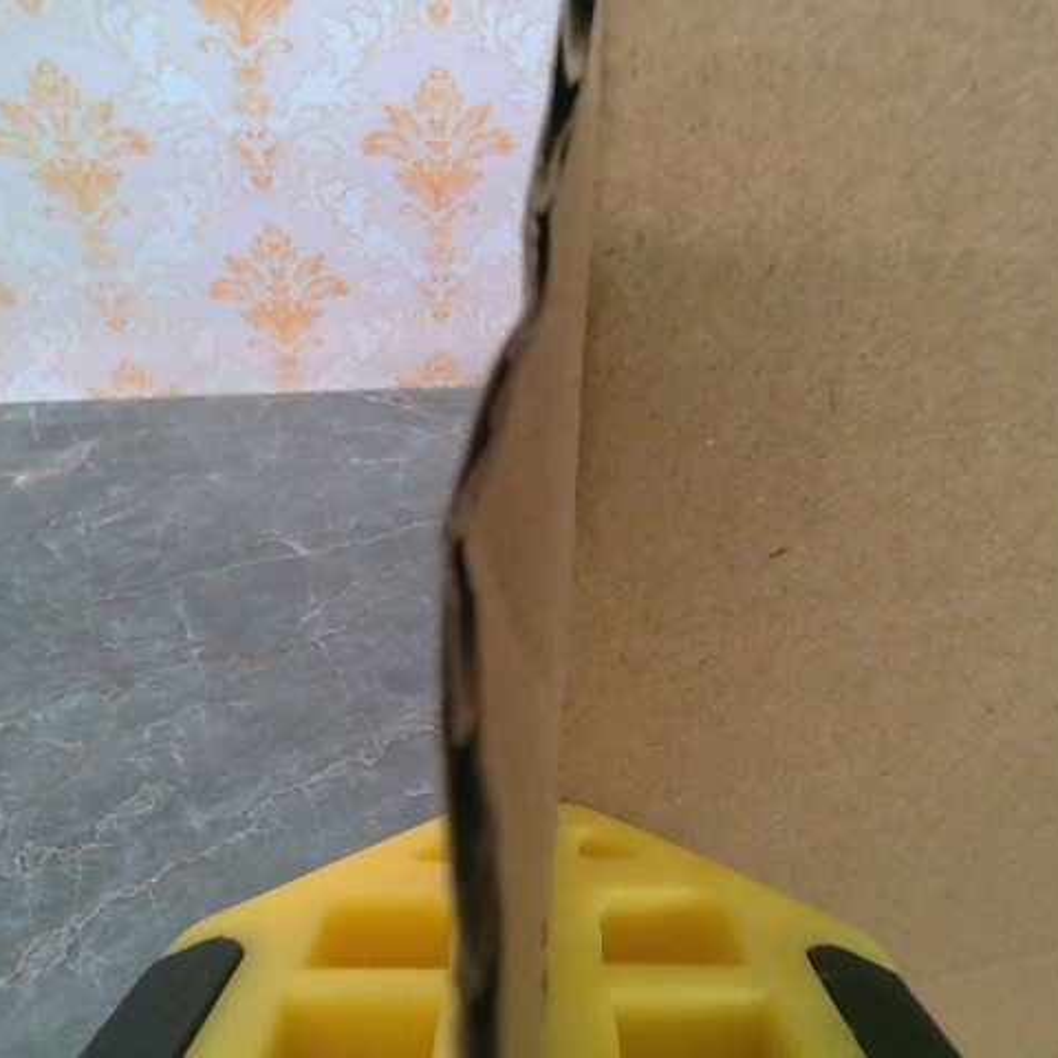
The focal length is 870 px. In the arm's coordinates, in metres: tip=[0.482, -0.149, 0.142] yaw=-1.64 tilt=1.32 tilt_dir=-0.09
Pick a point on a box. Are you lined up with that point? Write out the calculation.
Box: pixel (876, 441)
Going straight down, the gripper lands: below the image
Gap right in the image ≈ 0.036 m
Gap up in the image ≈ 0.030 m
Image right, in the arm's axes = (cos(yaw), sin(yaw)) = (cos(-1.64), sin(-1.64)) = (-0.069, -0.998)
Image up, in the arm's axes = (-sin(yaw), cos(yaw)) = (0.998, -0.069)
Move = gap right * image right + gap up * image up = 0.036 * (-0.069, -0.998) + 0.030 * (0.998, -0.069) = (0.027, -0.038) m
Target = tip + move = (0.482, -0.149) + (0.027, -0.038) = (0.509, -0.187) m
Length of the move = sqrt(0.027^2 + (-0.038)^2) = 0.047 m
Lined up (within 0.02 m)? 0.047 >= 0.02, so no
